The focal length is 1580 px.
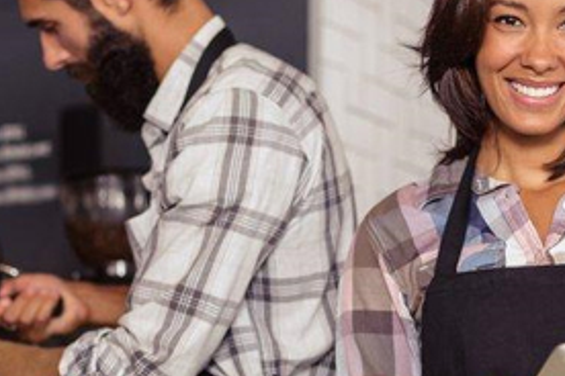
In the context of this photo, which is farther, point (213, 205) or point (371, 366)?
point (213, 205)

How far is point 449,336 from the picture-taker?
68.1 inches

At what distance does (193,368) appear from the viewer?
2.10m

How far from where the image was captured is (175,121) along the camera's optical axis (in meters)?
2.28

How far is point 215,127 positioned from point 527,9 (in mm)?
564

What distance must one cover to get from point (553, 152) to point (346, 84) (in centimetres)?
184

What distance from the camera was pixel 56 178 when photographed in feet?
12.4

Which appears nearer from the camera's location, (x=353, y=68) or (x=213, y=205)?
(x=213, y=205)

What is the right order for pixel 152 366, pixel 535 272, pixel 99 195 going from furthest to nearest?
1. pixel 99 195
2. pixel 152 366
3. pixel 535 272

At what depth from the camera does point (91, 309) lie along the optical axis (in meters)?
2.65

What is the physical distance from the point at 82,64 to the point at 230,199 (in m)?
0.49

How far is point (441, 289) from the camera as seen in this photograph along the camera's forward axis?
68.7 inches

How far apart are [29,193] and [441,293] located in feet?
7.27

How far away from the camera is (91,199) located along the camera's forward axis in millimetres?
3020

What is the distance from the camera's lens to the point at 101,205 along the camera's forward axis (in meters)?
3.01

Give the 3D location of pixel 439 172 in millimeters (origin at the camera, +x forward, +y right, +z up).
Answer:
(1864, 185, 18)

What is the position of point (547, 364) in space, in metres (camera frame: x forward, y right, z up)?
(1.40, 0.24, -0.16)

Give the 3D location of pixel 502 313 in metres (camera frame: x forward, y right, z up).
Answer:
(1.70, 0.24, -0.14)

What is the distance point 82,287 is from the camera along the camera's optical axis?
2694mm

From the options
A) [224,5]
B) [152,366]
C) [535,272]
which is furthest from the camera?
[224,5]

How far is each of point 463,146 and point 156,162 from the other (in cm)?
61

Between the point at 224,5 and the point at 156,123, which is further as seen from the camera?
the point at 224,5

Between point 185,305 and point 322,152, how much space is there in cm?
31
